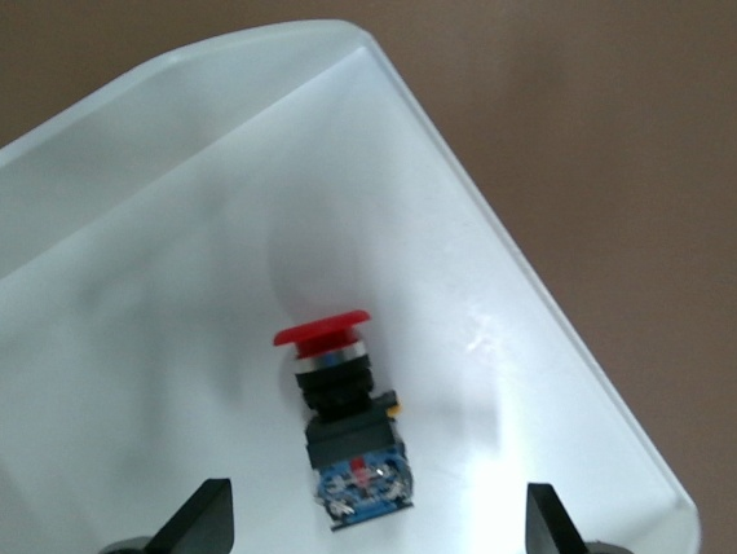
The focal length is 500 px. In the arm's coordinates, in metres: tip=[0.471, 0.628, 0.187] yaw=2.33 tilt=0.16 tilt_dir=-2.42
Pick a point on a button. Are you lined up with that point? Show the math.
Button: at (344, 414)
Where the gripper would land: (389, 465)
Error right in the image ≈ -0.018 m
Error up in the image ≈ 0.021 m
Image right, in the arm's axes = (cos(yaw), sin(yaw)) = (cos(2.33), sin(2.33)) = (-0.688, 0.725)
Image up, in the arm's axes = (-sin(yaw), cos(yaw)) = (-0.725, -0.688)
Move = error right * image right + error up * image up = -0.018 * (-0.688, 0.725) + 0.021 * (-0.725, -0.688) = (-0.003, -0.027) m
New position = tip + move = (0.471, 0.628) + (-0.003, -0.027) = (0.468, 0.601) m
Distance to move = sqrt((-0.003)^2 + (-0.027)^2) = 0.027 m
Lined up (within 0.02 m)? 0.027 >= 0.02, so no
